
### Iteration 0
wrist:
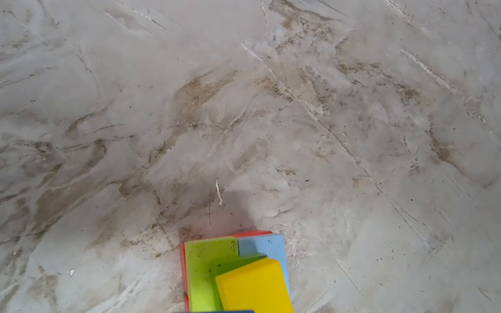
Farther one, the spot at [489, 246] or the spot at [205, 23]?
the spot at [489, 246]
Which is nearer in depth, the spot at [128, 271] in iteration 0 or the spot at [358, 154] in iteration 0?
the spot at [128, 271] in iteration 0
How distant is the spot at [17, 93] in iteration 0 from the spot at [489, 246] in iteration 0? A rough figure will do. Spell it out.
forty-one centimetres

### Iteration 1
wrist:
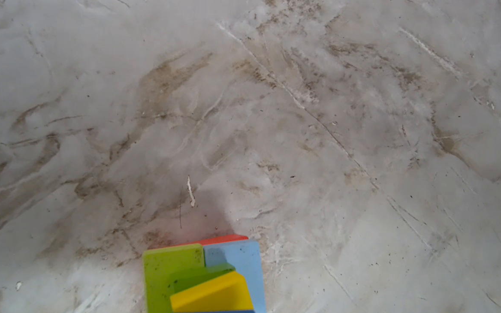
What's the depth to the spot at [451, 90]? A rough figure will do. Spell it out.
twenty-seven centimetres
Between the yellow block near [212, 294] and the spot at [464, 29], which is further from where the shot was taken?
the spot at [464, 29]
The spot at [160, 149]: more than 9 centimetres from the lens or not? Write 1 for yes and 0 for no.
1

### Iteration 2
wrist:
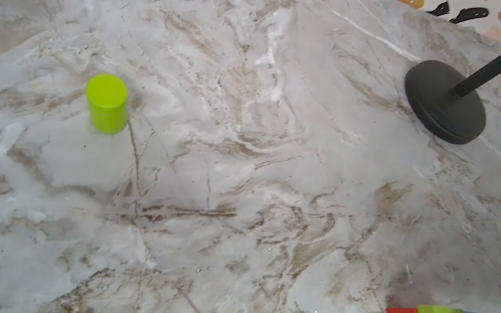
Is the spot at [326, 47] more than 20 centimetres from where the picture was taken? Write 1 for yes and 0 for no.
1

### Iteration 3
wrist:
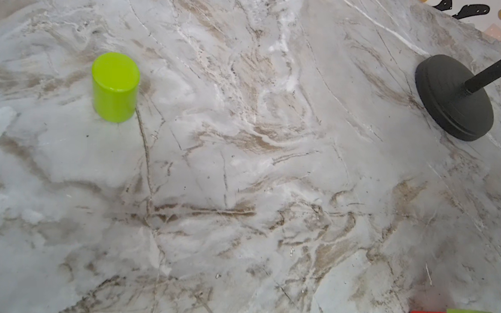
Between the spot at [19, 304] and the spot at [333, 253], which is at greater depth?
the spot at [333, 253]

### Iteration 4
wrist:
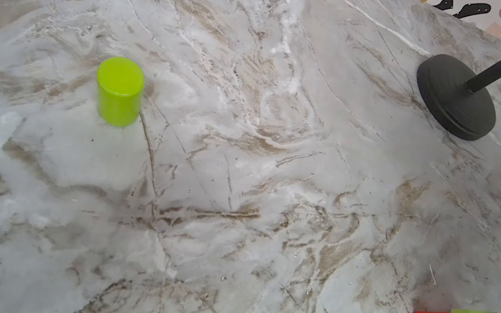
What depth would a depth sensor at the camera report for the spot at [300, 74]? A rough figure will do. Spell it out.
thirty-two centimetres
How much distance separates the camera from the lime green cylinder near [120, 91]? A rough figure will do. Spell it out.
eighteen centimetres
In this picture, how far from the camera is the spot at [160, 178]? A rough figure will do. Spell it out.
twenty-one centimetres
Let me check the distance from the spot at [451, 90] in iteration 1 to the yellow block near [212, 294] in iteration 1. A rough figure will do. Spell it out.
twenty-seven centimetres
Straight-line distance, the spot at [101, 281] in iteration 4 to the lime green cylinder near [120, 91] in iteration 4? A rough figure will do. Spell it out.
eleven centimetres
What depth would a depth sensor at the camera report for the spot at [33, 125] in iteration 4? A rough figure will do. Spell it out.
eighteen centimetres
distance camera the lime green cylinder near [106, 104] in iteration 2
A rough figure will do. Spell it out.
twenty centimetres
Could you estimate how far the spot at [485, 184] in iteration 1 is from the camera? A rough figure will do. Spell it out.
twenty-seven centimetres
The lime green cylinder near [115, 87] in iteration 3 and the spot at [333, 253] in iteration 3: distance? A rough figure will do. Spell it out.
twenty-one centimetres
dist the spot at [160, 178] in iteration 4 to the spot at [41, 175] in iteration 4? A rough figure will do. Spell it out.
eight centimetres
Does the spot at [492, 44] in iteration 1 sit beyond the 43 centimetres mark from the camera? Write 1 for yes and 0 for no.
0
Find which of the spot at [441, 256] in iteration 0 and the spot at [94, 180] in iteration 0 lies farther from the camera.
the spot at [441, 256] in iteration 0
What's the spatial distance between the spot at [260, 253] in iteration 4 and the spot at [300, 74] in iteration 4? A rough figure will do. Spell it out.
eighteen centimetres
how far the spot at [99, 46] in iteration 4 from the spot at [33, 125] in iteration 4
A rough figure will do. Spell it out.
eight centimetres
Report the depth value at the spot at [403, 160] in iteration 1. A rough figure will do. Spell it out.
twenty-five centimetres
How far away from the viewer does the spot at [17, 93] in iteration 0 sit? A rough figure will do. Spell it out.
eighteen centimetres
